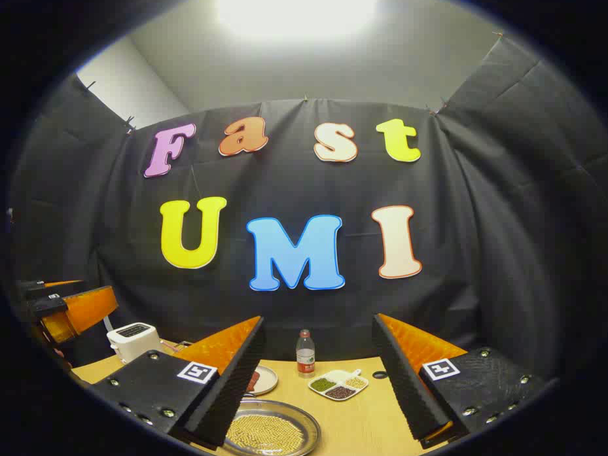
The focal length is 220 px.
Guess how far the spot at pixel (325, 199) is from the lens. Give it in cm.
approx. 79.6 cm

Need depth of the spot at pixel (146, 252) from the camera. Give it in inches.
approx. 28.9 in

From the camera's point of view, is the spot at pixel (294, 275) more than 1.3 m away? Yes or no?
no

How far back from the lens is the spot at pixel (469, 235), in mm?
approx. 655 mm

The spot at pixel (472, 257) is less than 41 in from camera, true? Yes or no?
yes

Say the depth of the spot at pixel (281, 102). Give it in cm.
approx. 95.3 cm

